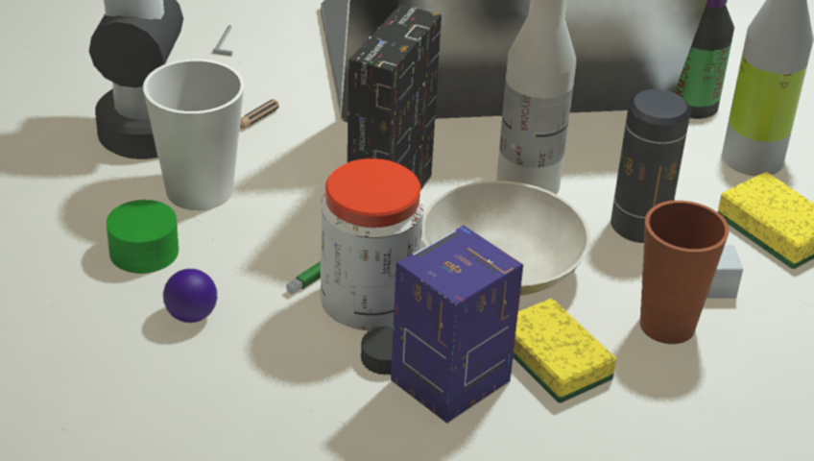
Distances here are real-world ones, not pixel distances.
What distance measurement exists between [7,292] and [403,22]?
0.40m

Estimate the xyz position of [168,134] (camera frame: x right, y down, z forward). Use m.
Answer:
(-0.206, -0.082, 1.302)

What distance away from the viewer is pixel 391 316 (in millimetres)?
1229

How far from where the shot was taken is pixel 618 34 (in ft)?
4.63

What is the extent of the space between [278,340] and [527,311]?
0.20m

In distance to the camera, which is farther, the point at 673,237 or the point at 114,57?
the point at 114,57

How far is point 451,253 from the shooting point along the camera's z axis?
1.13 metres

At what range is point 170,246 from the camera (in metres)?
1.29

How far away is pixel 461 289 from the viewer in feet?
3.60

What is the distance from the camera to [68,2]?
64.56 inches

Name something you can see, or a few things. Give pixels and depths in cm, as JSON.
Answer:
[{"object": "box", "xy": [455, 322], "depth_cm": 109.6}, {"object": "jar", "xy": [367, 239], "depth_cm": 117.5}]

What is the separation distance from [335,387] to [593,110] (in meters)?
0.47

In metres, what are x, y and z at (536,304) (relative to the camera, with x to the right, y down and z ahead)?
(0.106, 0.061, 1.238)

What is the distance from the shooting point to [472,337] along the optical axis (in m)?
1.12

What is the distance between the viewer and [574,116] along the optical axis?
4.933 ft

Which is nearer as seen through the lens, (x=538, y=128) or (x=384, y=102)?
(x=384, y=102)

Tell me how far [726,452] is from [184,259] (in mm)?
484

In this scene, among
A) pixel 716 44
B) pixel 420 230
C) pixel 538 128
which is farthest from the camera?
pixel 716 44
